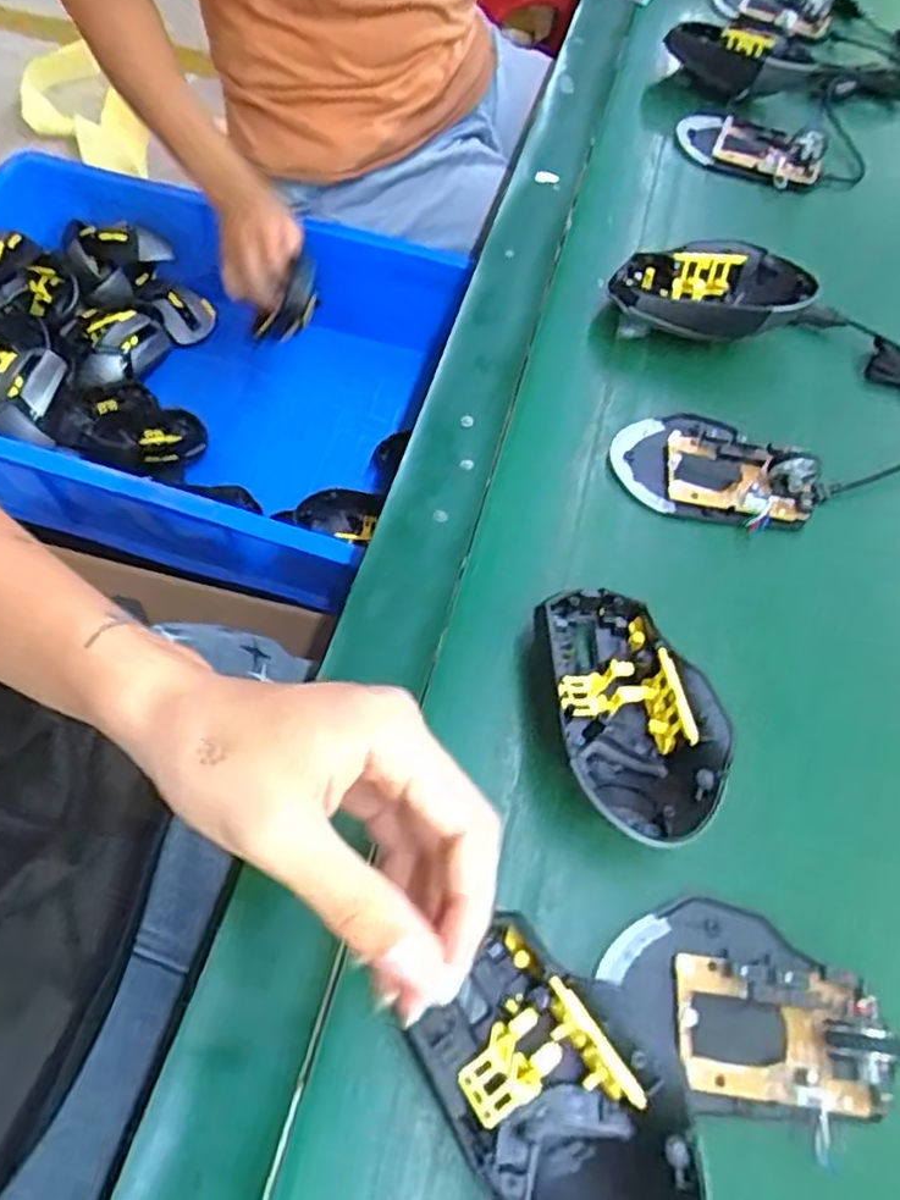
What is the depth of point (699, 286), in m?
0.457
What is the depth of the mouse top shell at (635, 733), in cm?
33.7
